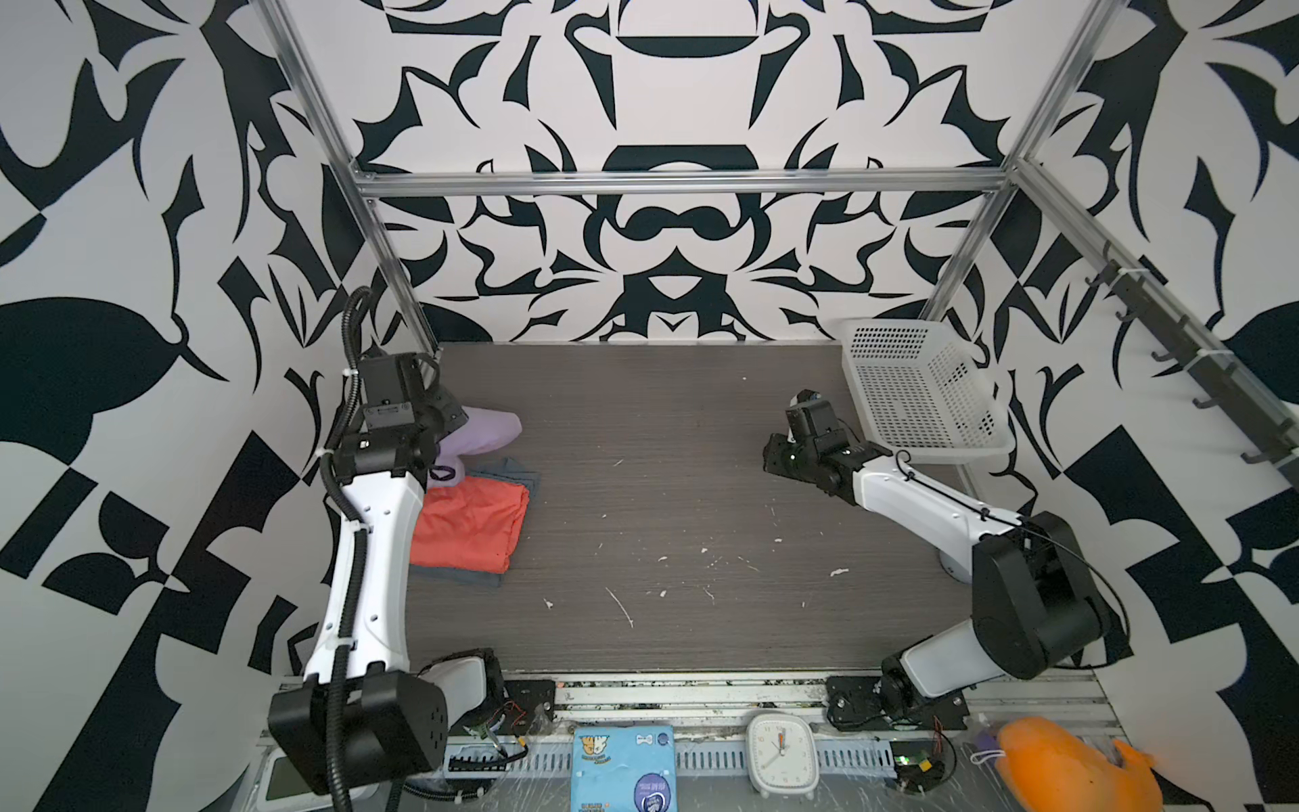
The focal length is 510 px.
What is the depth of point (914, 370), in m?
1.189
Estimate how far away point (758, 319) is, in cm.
124.0
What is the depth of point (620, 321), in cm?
124.1
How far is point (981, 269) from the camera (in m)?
1.060
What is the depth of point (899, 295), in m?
1.182
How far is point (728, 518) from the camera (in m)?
0.956
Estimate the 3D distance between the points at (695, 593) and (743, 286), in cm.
66.3
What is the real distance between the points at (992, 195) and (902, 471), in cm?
68.5
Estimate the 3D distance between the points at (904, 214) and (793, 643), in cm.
83.4
